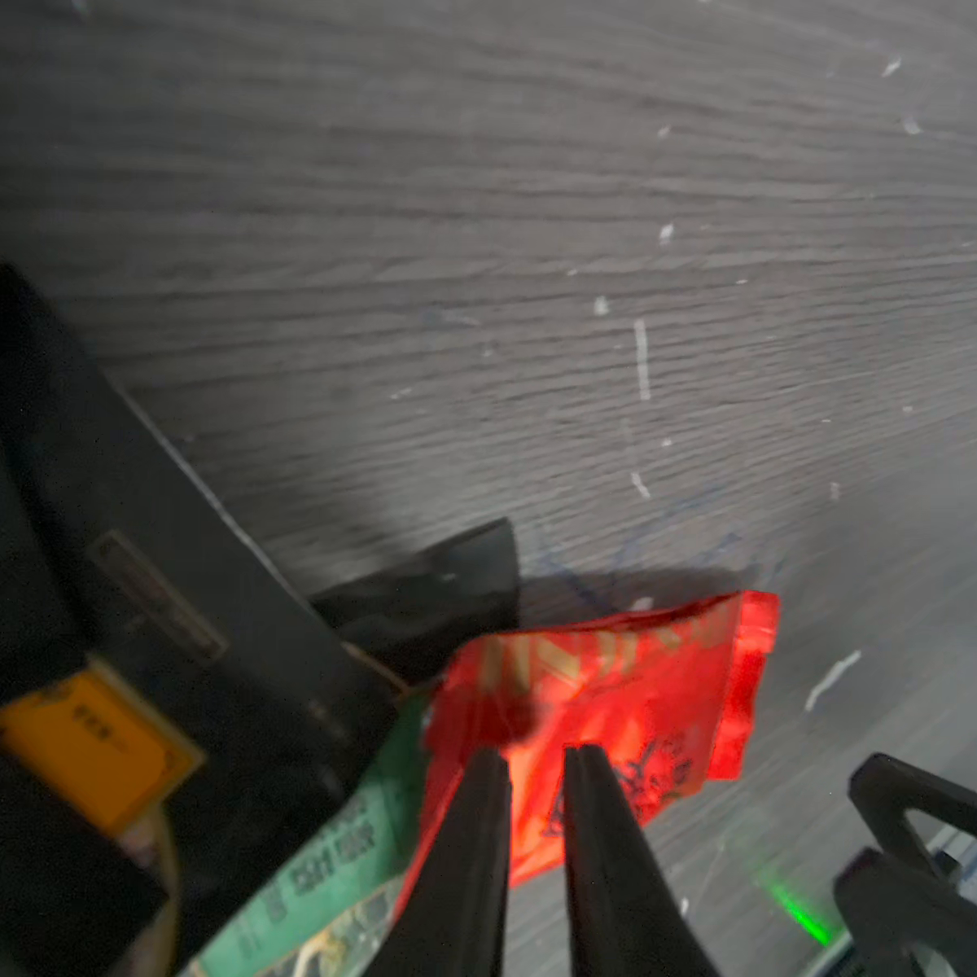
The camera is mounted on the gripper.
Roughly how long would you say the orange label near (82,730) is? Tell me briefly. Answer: End to end, the orange label near (82,730) spans about 19 millimeters.
